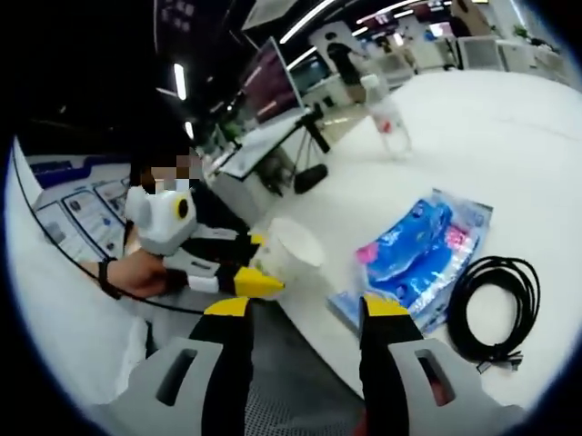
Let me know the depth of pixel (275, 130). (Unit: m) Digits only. 0.526
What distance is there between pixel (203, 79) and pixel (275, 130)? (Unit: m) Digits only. 4.531
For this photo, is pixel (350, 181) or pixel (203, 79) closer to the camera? pixel (350, 181)
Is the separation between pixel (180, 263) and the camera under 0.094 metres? nope
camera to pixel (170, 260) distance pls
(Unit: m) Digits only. 0.166
